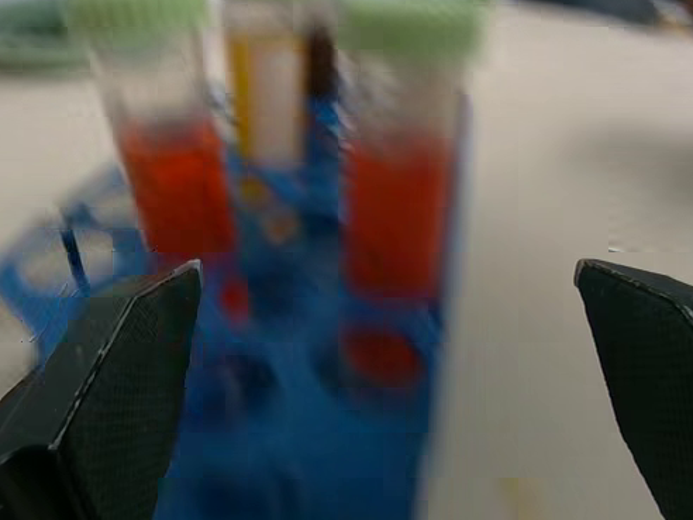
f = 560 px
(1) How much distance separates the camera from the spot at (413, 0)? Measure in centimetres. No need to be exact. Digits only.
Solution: 12
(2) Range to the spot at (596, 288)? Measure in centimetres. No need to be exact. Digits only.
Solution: 10
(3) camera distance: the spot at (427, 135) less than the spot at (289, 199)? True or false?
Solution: True
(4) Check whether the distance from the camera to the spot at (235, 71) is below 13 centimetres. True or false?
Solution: False
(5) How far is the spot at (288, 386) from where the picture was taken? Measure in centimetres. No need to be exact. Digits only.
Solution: 14
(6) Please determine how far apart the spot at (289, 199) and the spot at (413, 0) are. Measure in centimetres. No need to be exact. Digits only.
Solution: 10
